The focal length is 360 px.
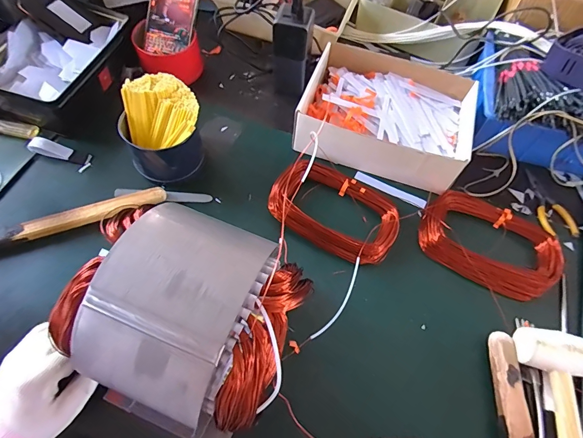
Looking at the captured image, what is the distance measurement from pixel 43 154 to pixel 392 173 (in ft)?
1.652

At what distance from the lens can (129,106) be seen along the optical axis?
1.561ft

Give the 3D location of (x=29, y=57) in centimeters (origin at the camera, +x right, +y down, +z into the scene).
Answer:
(-40.0, -24.7, 55.6)

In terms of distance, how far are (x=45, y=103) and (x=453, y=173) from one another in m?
0.564

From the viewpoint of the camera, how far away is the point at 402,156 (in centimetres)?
50.6

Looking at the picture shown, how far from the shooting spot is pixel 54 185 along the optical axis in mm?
510

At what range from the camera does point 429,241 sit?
499 mm

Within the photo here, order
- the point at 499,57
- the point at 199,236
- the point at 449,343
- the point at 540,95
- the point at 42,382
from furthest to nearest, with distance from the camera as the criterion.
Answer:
the point at 499,57 > the point at 540,95 > the point at 449,343 > the point at 42,382 > the point at 199,236

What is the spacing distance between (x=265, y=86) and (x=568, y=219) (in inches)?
20.33

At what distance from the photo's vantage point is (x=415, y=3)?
2.095ft

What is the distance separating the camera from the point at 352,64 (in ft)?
1.987

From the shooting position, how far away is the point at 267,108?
24.04 inches

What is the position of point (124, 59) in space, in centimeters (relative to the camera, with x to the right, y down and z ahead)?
(-27.8, -26.6, 60.7)

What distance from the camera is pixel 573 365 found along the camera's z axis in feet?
1.300

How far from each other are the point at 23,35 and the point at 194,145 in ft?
1.058

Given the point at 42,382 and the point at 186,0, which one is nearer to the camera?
the point at 42,382

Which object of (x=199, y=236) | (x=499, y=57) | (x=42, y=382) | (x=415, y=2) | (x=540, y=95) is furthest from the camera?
(x=415, y=2)

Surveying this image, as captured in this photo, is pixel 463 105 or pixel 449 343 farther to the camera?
pixel 463 105

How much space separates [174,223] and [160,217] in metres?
0.011

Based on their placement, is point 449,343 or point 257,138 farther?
point 257,138

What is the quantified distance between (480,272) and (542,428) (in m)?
0.174

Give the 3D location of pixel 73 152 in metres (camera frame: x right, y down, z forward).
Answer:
(-0.316, -0.097, 0.527)

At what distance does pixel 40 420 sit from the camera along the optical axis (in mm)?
335
